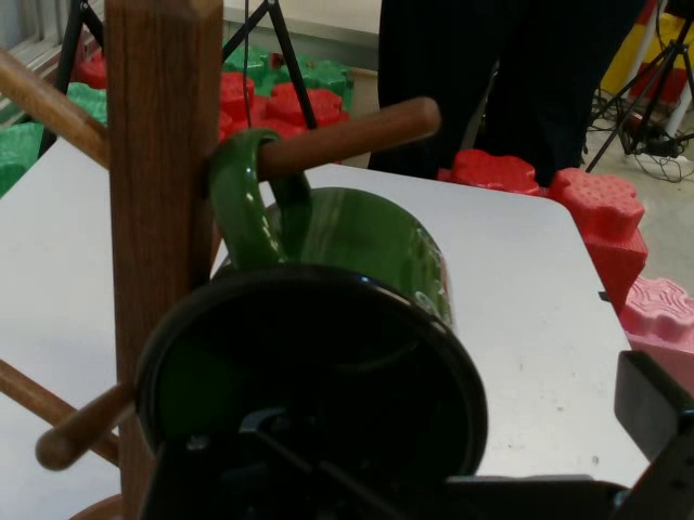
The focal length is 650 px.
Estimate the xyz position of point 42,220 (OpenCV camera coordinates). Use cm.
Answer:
(-28.7, -3.7, 62.3)

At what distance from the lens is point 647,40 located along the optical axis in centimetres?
287.3

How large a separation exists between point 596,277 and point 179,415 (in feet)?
1.91

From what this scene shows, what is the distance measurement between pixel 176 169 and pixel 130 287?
0.04m

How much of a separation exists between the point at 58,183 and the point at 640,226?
1.86 metres

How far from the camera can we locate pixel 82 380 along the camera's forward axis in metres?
0.47

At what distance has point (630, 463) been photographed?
480 millimetres

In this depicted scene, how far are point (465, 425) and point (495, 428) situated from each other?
0.34m

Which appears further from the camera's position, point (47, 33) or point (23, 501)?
point (47, 33)

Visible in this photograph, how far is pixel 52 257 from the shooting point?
58.0cm

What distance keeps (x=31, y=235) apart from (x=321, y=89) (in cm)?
69.4

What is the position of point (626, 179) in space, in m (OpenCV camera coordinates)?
(0.994, -0.289, 2.359)

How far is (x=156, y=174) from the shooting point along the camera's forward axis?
0.17 m

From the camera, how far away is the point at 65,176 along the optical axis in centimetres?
69.5

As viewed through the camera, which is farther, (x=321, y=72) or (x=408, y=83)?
(x=321, y=72)

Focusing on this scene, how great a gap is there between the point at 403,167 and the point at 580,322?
49.6 centimetres

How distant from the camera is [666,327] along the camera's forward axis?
40.25 inches

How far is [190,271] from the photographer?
0.18m

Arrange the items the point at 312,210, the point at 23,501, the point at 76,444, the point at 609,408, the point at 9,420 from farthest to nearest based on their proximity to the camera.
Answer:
the point at 609,408 > the point at 9,420 > the point at 23,501 > the point at 312,210 > the point at 76,444

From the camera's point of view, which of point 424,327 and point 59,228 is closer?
point 424,327

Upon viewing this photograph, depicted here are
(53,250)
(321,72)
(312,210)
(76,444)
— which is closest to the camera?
(76,444)

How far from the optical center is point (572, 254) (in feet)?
2.33

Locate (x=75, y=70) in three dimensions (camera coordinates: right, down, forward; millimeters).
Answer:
(-436, -304, 1062)
